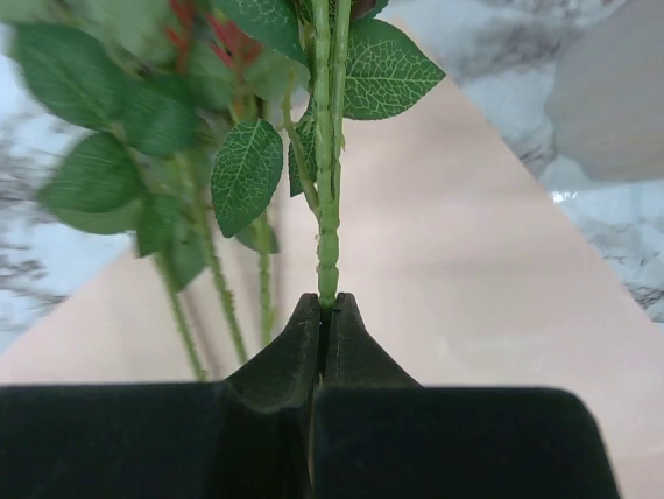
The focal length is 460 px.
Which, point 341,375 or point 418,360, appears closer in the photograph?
point 341,375

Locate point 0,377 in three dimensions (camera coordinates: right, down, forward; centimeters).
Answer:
(-19.4, 7.5, 27.3)

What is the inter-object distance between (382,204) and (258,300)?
0.086 meters

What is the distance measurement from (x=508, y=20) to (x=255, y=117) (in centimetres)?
14.1

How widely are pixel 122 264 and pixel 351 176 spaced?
5.36 inches

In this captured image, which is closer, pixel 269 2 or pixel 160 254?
pixel 269 2

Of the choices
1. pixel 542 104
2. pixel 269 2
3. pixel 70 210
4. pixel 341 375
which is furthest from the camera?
pixel 542 104

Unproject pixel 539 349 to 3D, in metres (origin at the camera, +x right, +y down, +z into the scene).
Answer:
(0.112, 0.054, 0.242)

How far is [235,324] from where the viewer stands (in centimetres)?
23.7

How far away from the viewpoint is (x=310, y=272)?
25.1cm

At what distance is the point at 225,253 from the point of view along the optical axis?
0.834ft

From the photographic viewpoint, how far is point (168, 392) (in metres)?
0.035

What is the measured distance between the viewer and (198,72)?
0.216 meters

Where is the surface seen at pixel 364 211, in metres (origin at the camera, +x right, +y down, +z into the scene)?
(0.017, -0.020, 0.246)

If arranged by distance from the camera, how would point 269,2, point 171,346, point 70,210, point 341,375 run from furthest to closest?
point 171,346, point 70,210, point 269,2, point 341,375

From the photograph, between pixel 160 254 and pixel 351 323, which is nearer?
pixel 351 323

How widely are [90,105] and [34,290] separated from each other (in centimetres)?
13.4

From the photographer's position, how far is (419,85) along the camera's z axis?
0.128 m

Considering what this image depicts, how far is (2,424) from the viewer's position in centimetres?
3.3

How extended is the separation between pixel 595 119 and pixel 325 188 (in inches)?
6.80

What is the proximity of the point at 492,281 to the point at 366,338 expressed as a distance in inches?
6.27

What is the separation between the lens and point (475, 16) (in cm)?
23.5

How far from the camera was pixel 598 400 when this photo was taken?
0.792 ft
